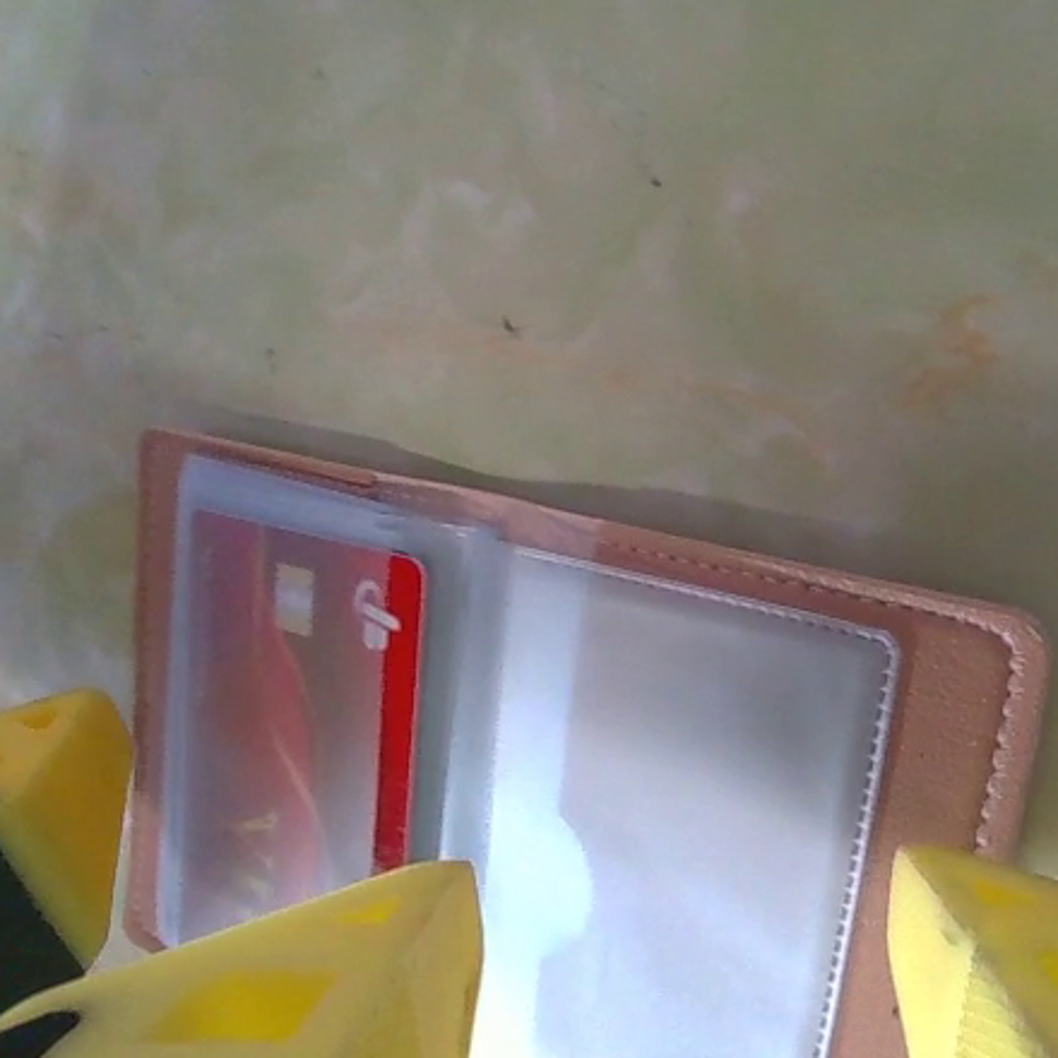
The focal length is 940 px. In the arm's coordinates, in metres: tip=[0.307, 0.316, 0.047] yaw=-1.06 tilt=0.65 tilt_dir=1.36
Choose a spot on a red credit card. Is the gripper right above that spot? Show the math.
Red credit card: at (308, 623)
Spot straight below the gripper: (807, 803)
Error right in the picture ~ -0.090 m
Error up in the picture ~ 0.021 m
Picture right, in the arm's axes = (cos(yaw), sin(yaw)) = (cos(-1.06), sin(-1.06)) = (0.489, -0.872)
Picture up, in the arm's axes = (-sin(yaw), cos(yaw)) = (0.872, 0.489)
Move = error right * picture right + error up * picture up = -0.090 * (0.489, -0.872) + 0.021 * (0.872, 0.489) = (-0.026, 0.089) m
New position = tip + move = (0.307, 0.316) + (-0.026, 0.089) = (0.281, 0.405) m
Length of the move = sqrt((-0.026)**2 + 0.089**2) = 0.093 m
Lined up (within 0.02 m)? 0.093 >= 0.02, so no
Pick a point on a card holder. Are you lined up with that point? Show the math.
Card holder: at (684, 744)
Spot straight below the gripper: (807, 803)
Error right in the picture ~ -0.018 m
Error up in the picture ~ 0.007 m
Picture right, in the arm's axes = (cos(yaw), sin(yaw)) = (cos(-1.06), sin(-1.06)) = (0.489, -0.872)
Picture up, in the arm's axes = (-sin(yaw), cos(yaw)) = (0.872, 0.489)
Move = error right * picture right + error up * picture up = -0.018 * (0.489, -0.872) + 0.007 * (0.872, 0.489) = (-0.003, 0.019) m
New position = tip + move = (0.307, 0.316) + (-0.003, 0.019) = (0.304, 0.335) m
Length of the move = sqrt((-0.003)**2 + 0.019**2) = 0.019 m
Lined up (within 0.02 m)? 0.019 < 0.02, so yes
